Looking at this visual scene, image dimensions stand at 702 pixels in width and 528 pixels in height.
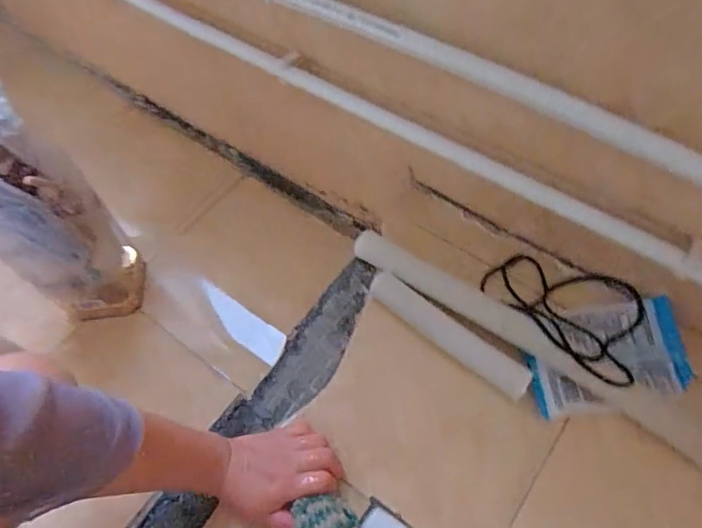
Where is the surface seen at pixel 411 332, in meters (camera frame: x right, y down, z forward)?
(0.068, 0.076, 0.552)

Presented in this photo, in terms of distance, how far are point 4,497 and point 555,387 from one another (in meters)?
0.469

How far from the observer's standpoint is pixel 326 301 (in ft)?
1.963

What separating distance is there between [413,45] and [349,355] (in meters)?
0.310

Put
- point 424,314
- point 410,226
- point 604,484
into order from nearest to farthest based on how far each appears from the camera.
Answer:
point 604,484
point 424,314
point 410,226

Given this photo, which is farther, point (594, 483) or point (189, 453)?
point (594, 483)

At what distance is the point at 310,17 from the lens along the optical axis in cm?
53.8

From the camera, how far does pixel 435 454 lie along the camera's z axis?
1.588 ft

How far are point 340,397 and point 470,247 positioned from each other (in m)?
0.243

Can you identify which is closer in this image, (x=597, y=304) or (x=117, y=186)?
(x=597, y=304)

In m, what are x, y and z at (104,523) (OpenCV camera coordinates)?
(-0.319, 0.336, 0.629)

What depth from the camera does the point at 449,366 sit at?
529 mm

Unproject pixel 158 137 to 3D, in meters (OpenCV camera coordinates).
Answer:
(-0.375, -0.244, 1.012)

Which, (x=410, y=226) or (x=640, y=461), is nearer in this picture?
(x=640, y=461)

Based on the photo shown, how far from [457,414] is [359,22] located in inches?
15.45

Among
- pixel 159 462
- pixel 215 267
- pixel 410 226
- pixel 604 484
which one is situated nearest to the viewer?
pixel 159 462

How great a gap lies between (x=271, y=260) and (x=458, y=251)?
1.387 ft

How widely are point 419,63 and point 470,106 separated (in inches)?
2.57

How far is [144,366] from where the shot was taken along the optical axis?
794 millimetres

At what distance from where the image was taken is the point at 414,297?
568mm

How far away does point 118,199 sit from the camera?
3.328ft

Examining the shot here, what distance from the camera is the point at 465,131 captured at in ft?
1.797

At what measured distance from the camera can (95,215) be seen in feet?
2.136
